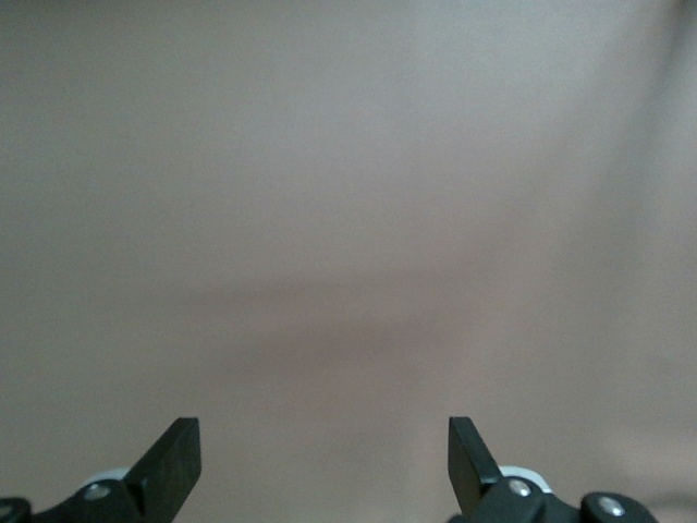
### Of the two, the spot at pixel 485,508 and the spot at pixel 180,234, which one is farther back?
spot at pixel 180,234

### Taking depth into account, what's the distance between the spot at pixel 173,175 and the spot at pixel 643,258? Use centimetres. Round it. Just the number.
70

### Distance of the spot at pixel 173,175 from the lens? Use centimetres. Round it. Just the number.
57

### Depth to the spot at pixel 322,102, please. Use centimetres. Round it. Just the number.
57

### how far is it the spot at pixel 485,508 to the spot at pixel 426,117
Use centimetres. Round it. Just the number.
55

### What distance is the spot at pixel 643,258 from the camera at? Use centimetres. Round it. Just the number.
64

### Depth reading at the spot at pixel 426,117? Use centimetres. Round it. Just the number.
58

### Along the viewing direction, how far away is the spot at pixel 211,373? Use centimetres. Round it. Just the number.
63

